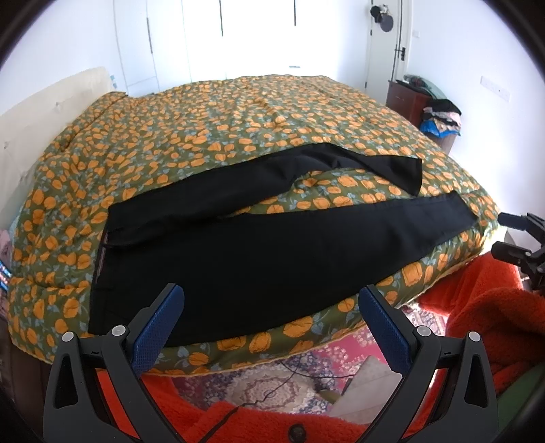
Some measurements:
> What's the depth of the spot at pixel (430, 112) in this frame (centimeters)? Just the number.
133.6
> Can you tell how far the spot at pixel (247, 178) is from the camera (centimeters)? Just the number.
47.0
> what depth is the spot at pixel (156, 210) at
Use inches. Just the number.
17.0
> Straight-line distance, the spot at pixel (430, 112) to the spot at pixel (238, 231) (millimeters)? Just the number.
2139
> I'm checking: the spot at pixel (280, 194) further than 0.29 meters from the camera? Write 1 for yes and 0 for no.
1
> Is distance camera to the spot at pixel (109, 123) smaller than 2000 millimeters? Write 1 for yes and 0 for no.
1
